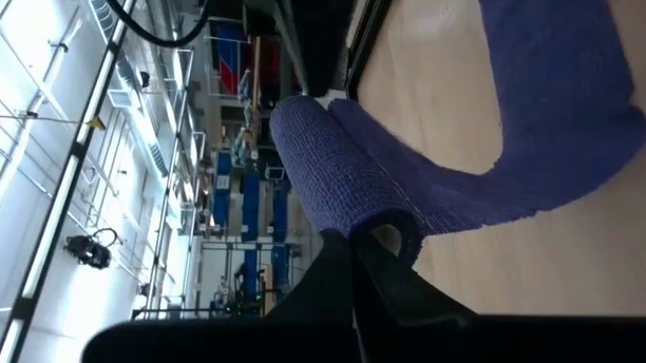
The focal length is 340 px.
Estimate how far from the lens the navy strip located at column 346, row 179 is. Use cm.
12.0 centimeters
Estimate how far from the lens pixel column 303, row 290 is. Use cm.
6.7 centimeters
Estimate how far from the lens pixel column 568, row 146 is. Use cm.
23.8 centimeters
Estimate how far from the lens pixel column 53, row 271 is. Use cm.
364.4 centimeters
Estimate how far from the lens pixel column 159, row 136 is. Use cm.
547.3 centimeters
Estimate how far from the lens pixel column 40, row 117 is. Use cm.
329.4 centimeters
